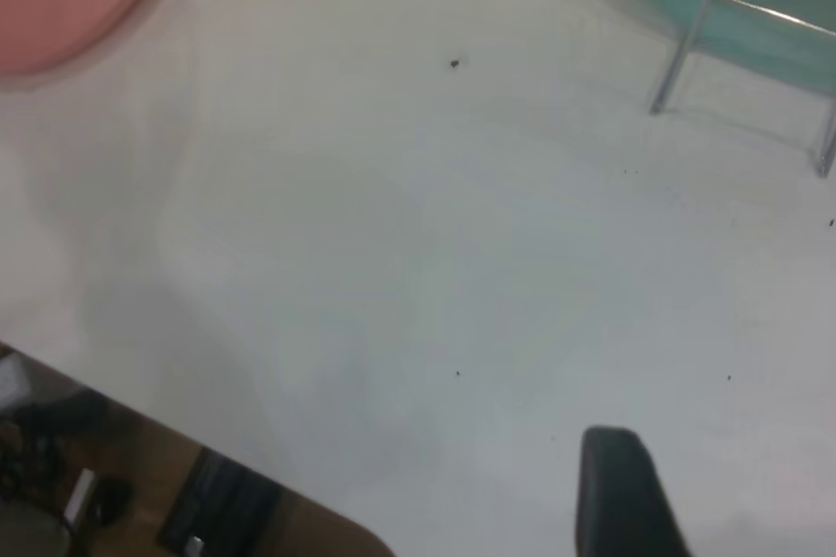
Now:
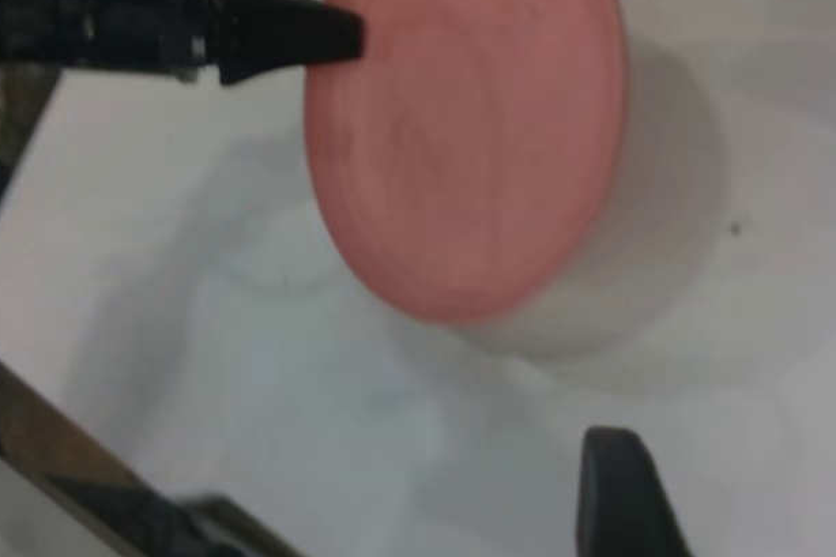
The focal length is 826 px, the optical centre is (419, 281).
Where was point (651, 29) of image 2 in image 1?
out of view
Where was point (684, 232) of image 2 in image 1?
[413, 69]
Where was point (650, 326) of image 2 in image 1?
[381, 147]
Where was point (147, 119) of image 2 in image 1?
out of view
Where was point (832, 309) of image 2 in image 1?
[524, 138]
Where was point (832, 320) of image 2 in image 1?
[524, 146]
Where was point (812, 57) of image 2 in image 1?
out of view
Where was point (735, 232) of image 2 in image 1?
[455, 72]
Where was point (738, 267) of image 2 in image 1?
[456, 101]
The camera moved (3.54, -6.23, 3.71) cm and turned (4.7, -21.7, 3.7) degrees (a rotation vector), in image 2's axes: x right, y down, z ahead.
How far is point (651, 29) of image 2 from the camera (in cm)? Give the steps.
In image 1: out of view, so can't triangulate
Depth by eye ≈ 45.9 cm
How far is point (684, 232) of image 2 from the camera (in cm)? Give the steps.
In image 1: (413, 69)
Lens distortion: small
Without the rotation = (413, 69) rotated by (-4.7, 21.7, -3.7) degrees = (725, 119)
Disparity in y = 119 − 232 = -113 px
Pixels from centre = 119 − 281 = -162 px
Depth = (focal length × move down − pixels from centre × move ahead) ÷ disparity = (826 × (-6.23) − (-162) × 3.71) ÷ (-113) = (-5145.98 − (-601.02)) ÷ (-113) = -4544.96 ÷ (-113) = 40.2 cm
